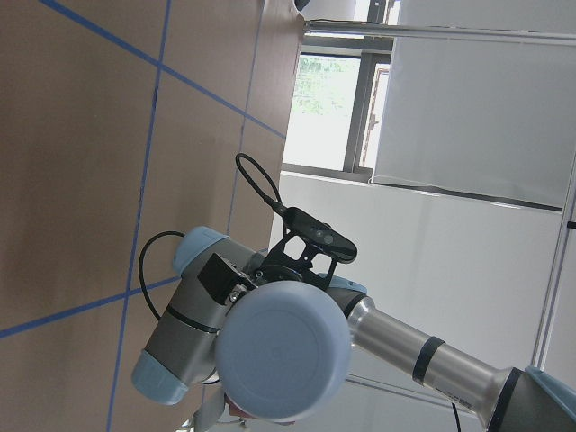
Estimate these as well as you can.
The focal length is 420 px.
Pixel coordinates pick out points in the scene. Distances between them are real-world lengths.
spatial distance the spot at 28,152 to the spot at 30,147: 7 mm
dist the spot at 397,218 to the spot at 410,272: 296 mm
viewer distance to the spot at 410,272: 2220 mm
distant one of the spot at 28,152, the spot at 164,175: The spot at 164,175
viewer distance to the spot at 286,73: 1336 mm
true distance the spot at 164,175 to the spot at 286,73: 715 mm
